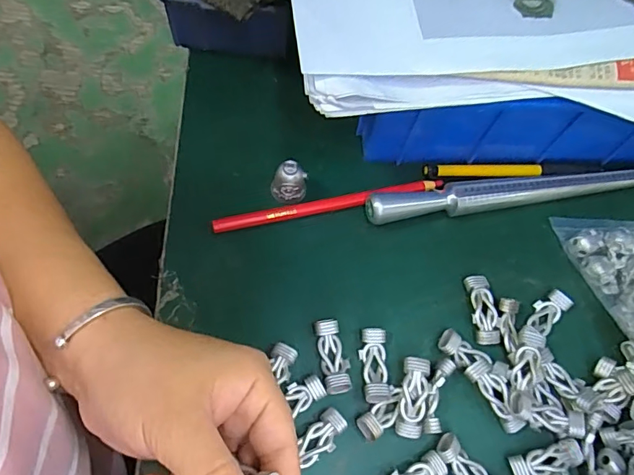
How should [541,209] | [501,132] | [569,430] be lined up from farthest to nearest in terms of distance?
1. [541,209]
2. [501,132]
3. [569,430]

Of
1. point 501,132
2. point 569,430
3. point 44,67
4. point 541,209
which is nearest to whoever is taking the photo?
point 569,430

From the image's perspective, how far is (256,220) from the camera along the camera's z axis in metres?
0.326

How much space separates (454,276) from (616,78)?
0.498 ft

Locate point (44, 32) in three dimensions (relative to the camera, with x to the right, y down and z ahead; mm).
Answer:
(-811, -610, 1398)

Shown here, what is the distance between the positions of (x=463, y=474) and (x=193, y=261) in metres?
0.212

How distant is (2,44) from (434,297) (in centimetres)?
160.8

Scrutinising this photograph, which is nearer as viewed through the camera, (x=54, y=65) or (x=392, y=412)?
(x=392, y=412)

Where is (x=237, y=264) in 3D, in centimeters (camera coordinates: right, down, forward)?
(-5.4, 1.8, 31.7)

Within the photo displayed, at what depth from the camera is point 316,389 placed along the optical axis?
0.927ft

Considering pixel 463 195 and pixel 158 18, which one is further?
pixel 158 18

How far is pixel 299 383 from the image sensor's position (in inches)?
11.16

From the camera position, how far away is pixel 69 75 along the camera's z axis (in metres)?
1.330

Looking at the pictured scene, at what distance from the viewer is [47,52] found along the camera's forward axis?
136.3 cm

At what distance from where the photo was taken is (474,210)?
1.116ft

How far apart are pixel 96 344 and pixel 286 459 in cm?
9.9

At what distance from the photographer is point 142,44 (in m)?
1.423

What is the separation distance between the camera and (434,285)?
0.322 metres

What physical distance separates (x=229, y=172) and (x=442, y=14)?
17.5cm

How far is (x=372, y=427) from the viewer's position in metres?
0.274

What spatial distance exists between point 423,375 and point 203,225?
0.175 meters

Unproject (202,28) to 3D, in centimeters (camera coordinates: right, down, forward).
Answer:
(-8.9, -16.2, 36.4)

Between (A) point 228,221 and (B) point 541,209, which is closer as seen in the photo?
(A) point 228,221
